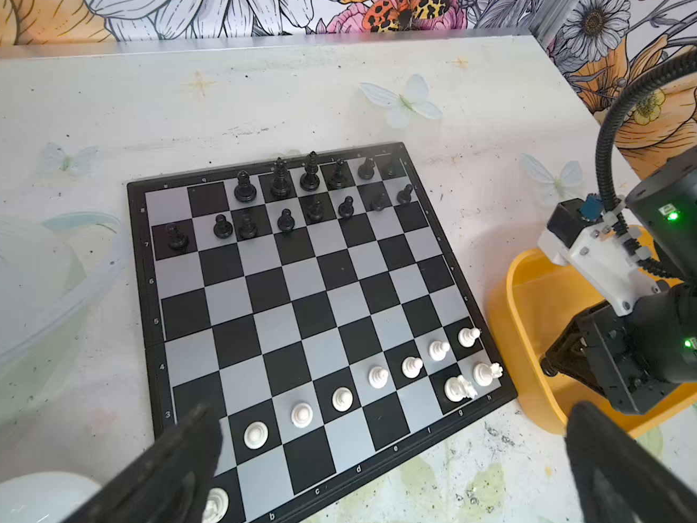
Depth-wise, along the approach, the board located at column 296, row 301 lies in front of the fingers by 193 millimeters.
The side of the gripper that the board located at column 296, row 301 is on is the left.
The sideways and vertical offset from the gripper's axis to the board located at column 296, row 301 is 85 millimeters left and 112 millimeters down.
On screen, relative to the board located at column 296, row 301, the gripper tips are lower.
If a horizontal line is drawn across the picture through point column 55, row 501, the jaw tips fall above it.
